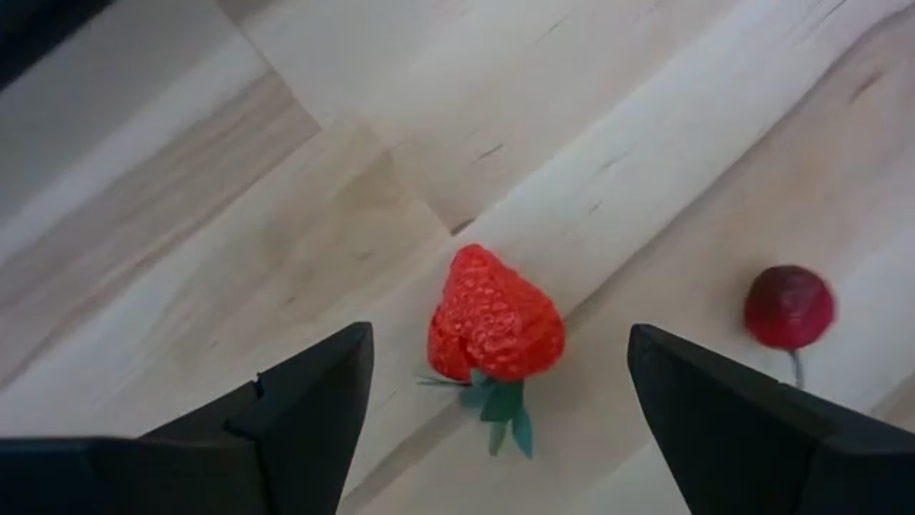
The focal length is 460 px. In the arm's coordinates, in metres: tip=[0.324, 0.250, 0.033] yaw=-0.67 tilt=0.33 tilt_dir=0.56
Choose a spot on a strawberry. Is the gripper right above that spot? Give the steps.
Strawberry: pixel (492, 315)
Going straight down, the gripper lands at: (504, 343)
Error right in the picture ≈ -0.004 m
Error up in the picture ≈ 0.007 m
Picture right, in the arm's axes = (cos(yaw), sin(yaw)) = (cos(-0.67), sin(-0.67)) = (0.784, -0.621)
Picture up, in the arm's axes = (-sin(yaw), cos(yaw)) = (0.621, 0.784)
Move = error right * picture right + error up * picture up = -0.004 * (0.784, -0.621) + 0.007 * (0.621, 0.784) = (0.001, 0.008) m
New position = tip + move = (0.324, 0.250) + (0.001, 0.008) = (0.325, 0.258) m
Length of the move = sqrt(0.001^2 + 0.008^2) = 0.008 m
Lined up (within 0.02 m)? 0.008 < 0.02, so yes
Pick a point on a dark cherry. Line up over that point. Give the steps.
Dark cherry: pixel (787, 306)
Going straight down, the gripper lands at: (504, 343)
Error right in the picture ≈ 0.082 m
Error up in the picture ≈ 0.005 m
Picture right, in the arm's axes = (cos(yaw), sin(yaw)) = (cos(-0.67), sin(-0.67)) = (0.784, -0.621)
Picture up, in the arm's axes = (-sin(yaw), cos(yaw)) = (0.621, 0.784)
Move = error right * picture right + error up * picture up = 0.082 * (0.784, -0.621) + 0.005 * (0.621, 0.784) = (0.067, -0.047) m
New position = tip + move = (0.324, 0.250) + (0.067, -0.047) = (0.391, 0.203) m
Length of the move = sqrt(0.067^2 + (-0.047)^2) = 0.082 m
Lined up to begin with (within 0.02 m)? 0.082 >= 0.02, so no
